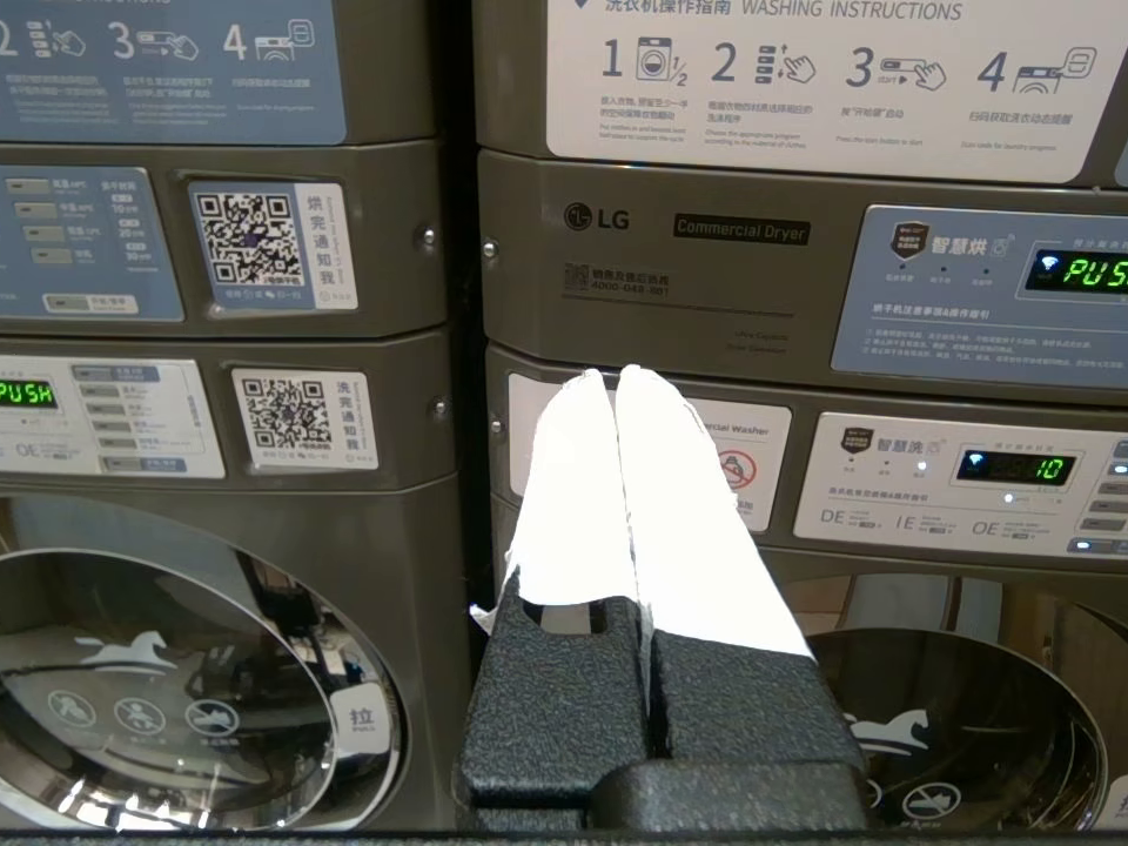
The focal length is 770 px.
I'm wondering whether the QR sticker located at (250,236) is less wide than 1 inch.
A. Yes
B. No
B
